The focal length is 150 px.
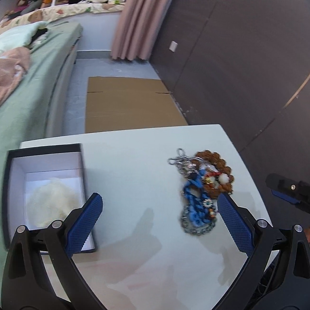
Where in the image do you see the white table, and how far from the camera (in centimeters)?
(135,166), 22.7 centimeters

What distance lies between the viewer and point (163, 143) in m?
0.268

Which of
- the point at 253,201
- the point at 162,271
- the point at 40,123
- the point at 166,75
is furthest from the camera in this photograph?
the point at 166,75

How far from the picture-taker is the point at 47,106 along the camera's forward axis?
1.166 feet

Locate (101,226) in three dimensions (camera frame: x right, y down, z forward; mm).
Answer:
(-70, 92, 164)

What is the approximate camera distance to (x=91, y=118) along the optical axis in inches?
32.32

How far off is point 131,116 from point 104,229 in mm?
845

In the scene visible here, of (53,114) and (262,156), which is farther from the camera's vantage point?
(262,156)

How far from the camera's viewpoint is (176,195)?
22.0 cm

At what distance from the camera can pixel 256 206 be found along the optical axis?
0.248 meters

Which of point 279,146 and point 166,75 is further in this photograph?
point 166,75

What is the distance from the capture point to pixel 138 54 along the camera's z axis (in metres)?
1.347

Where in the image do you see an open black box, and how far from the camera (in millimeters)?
(44,188), 154 millimeters

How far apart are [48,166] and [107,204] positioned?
0.099 metres

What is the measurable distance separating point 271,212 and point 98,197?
2.517 feet

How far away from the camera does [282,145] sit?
1.482 ft

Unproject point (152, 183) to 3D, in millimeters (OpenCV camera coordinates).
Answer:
(-4, 43, 220)

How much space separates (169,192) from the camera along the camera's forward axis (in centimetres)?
22.1

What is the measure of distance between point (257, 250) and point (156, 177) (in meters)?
0.191

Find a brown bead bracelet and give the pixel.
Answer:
(223, 169)

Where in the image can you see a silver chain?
[183, 162]

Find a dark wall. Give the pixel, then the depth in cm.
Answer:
(254, 71), 49.8 cm
